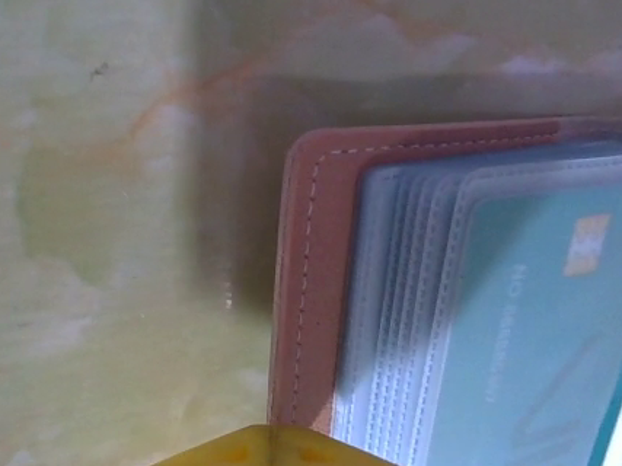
Input: How far off is the surface at [344, 38] from whoever took this picture? In inches, please. Leave out the unit.
Output: 3.4
Input: 1.5 inches: is the surface at [181, 109] farther than that from the camera?
Output: Yes.
Input: Estimate depth: the surface at [452, 386]. In inches, please. Leave out the unit.
Output: 3.7
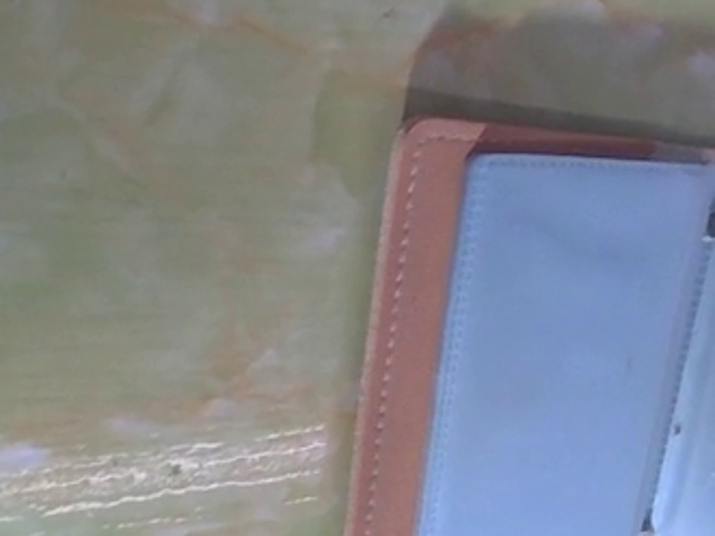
Input: How far off is the surface at [78, 528] from whoever took this picture? In inches, please. Leave out the unit.
Output: 5.2
Input: 14 inches: is the surface at [500, 318] farther than that from the camera?
Output: No.
Input: Estimate depth: the surface at [249, 485]. In inches, please. Leave out the unit.
Output: 5.7
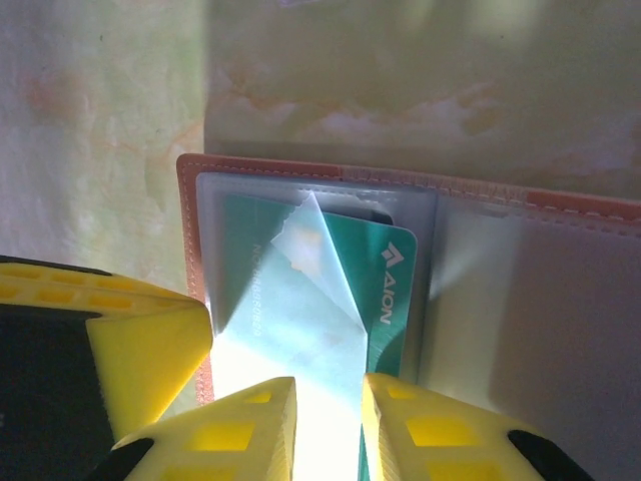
Input: How far off is the surface at [9, 110] from whoever took this picture? In inches, please. Leave out the unit.
Output: 7.9
Input: 1.7 inches: is the surface at [606, 276] farther than that from the camera?
Output: Yes.
Input: Estimate depth: the surface at [138, 301]. In inches, please. Leave out the unit.
Output: 4.2
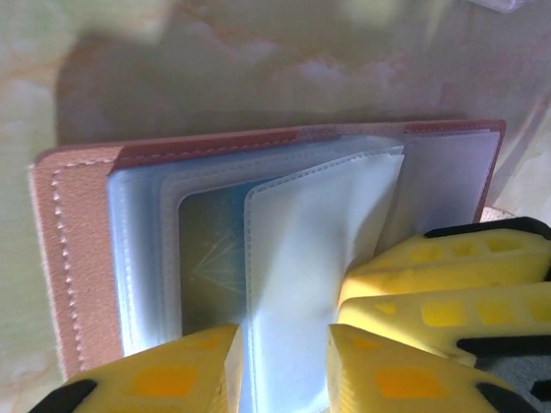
Input: How far off is the surface at [469, 84] from whoever took this picture? In inches, please. Leave out the unit.
Output: 5.6
Input: 2 inches: is the surface at [207, 367] farther than that from the camera?
Output: Yes.
Input: Estimate depth: the surface at [481, 171]. In inches, please. Leave out the unit.
Output: 5.9
